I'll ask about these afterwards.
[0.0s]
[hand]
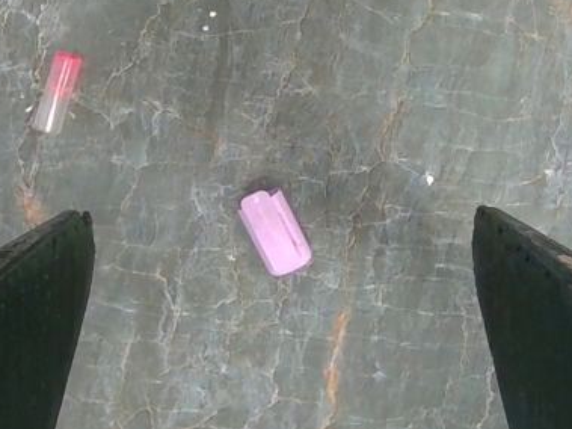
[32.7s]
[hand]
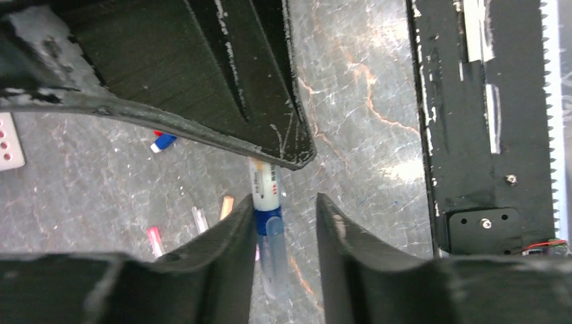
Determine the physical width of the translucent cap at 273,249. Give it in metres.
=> 0.012 m.
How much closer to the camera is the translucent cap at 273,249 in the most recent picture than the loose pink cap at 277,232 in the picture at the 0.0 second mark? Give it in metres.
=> 0.192 m.
